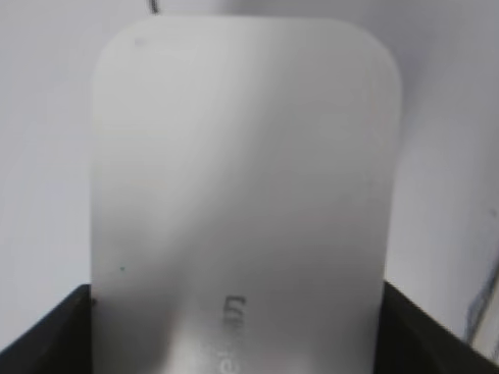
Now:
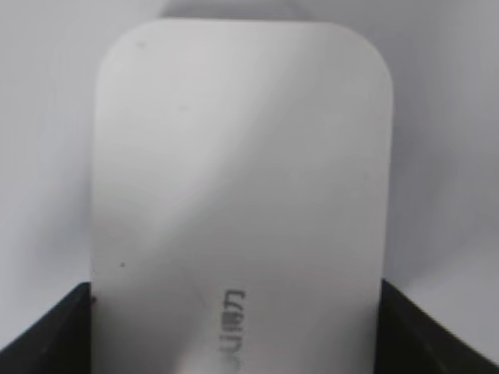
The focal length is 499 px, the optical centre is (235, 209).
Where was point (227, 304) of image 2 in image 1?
moved
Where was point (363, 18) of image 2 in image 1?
out of view
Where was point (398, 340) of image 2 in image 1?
on the gripper
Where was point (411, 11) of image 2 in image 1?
out of view
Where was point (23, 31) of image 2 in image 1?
out of view
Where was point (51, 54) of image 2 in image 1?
out of view
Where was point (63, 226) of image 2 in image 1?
out of view
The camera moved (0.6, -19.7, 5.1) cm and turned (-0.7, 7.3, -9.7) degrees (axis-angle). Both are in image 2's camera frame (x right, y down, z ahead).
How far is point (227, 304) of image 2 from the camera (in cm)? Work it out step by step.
Same point in image 1: it moved, so can't triangulate
Estimated depth ≈ 10.3 cm
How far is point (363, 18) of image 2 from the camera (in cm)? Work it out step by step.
Same point in image 1: out of view, so can't triangulate
Estimated depth ≈ 13.4 cm
